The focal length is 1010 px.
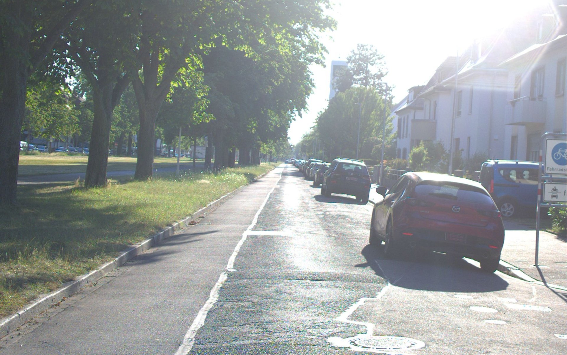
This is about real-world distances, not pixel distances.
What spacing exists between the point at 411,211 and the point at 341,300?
15.7 feet

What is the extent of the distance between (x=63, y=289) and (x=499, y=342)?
4.77 m

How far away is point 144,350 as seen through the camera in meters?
8.09

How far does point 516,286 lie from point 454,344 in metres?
5.46

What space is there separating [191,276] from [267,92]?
2539 inches

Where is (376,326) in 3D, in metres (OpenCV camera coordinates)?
(0.89, 1.43, 9.56)

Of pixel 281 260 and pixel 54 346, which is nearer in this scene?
pixel 54 346

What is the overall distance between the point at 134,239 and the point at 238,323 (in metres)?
7.56

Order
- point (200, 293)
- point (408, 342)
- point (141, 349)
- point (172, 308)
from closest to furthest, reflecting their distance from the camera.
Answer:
point (141, 349) < point (408, 342) < point (172, 308) < point (200, 293)

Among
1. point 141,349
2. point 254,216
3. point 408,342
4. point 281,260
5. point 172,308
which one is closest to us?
point 141,349

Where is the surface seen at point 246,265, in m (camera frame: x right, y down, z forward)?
(-0.50, 1.30, 14.47)

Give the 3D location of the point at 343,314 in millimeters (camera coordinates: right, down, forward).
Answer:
(624, 1407, 10209)

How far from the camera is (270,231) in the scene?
21.2 meters

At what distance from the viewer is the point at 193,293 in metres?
11.4

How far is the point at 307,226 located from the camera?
76.6ft

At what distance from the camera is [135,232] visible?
1736cm

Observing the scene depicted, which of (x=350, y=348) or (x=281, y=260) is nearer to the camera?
(x=350, y=348)

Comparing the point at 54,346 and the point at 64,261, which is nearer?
the point at 54,346

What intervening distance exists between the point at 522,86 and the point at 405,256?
125 ft

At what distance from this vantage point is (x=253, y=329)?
919cm

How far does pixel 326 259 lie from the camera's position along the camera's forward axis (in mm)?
15627

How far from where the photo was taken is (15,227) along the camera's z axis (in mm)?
16025

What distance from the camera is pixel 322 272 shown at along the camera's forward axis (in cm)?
1378
